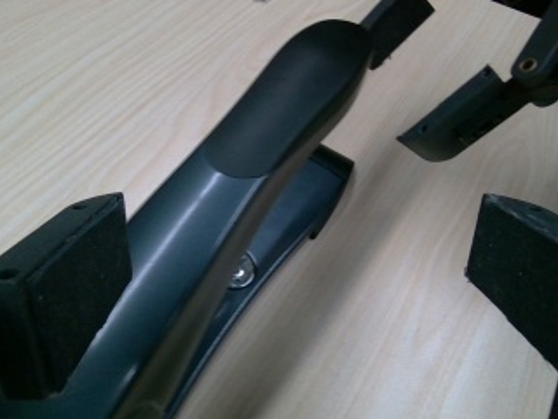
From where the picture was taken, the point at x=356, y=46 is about 15.6 centimetres away.
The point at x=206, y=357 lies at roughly 17.4 centimetres from the camera.
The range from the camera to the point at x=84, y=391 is 9.4 centimetres.
